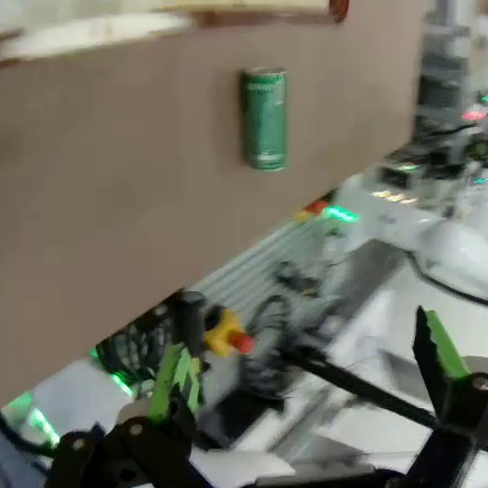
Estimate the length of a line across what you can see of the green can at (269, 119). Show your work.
Physical size ≈ 5.2 cm
Edges: (245, 119), (286, 119)
Apparent size = 286 - 245 = 41 px
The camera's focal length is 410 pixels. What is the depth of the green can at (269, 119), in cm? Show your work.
Depth = focal length · physical size / apparent size = 410 · 5.2 / 41 = 52.0 cm
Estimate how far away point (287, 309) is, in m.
1.074
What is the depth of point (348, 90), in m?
0.710
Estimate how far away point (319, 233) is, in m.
1.087
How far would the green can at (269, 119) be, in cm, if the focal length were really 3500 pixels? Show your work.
Depth = focal length · physical size / apparent size = 3500 · 5.2 / 41 = 443.9 cm
